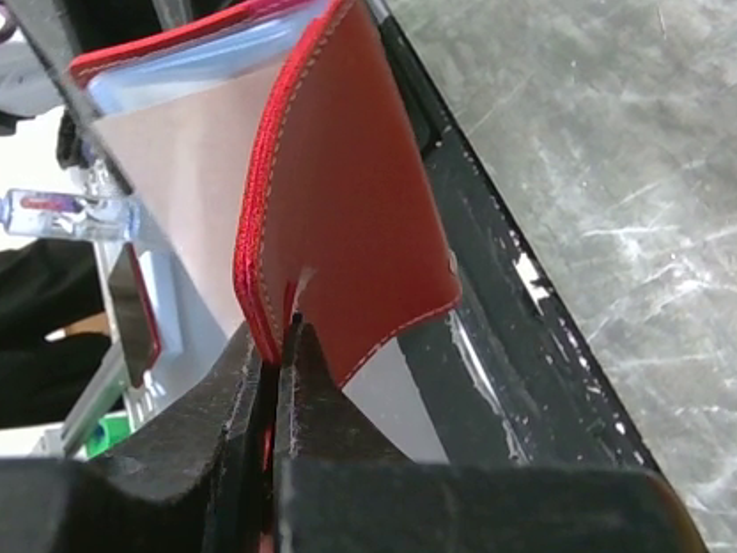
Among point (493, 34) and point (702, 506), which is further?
point (493, 34)

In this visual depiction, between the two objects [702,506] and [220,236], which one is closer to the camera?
[220,236]

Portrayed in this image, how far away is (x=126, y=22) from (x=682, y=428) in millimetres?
307

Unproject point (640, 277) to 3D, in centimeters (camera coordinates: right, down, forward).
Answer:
(13.8, 0.0, 36.9)

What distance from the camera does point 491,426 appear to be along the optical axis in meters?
0.427

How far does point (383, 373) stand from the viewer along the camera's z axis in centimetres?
50.1

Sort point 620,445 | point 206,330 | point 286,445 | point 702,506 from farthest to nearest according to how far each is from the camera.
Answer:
point 206,330, point 620,445, point 702,506, point 286,445

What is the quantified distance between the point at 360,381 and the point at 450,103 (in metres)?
0.209

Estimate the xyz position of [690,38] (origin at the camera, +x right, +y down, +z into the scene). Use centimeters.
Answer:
(15.8, -11.8, 35.3)

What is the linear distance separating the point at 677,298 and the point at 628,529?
35.0 centimetres

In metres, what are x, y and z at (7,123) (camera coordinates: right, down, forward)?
(-0.297, -0.126, 0.542)

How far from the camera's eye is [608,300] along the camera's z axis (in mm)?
381

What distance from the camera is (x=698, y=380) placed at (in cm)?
34.5

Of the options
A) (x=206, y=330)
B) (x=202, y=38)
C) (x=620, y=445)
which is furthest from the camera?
(x=206, y=330)

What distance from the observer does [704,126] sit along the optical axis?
1.139 ft

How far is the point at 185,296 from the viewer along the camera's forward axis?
74.2cm

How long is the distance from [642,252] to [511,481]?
0.360m

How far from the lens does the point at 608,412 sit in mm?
378

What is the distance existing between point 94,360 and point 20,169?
1.526 m

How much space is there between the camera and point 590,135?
1.286ft

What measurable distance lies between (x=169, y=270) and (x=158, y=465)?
71.9 cm

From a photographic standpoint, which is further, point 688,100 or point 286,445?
point 688,100

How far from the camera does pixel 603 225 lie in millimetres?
385
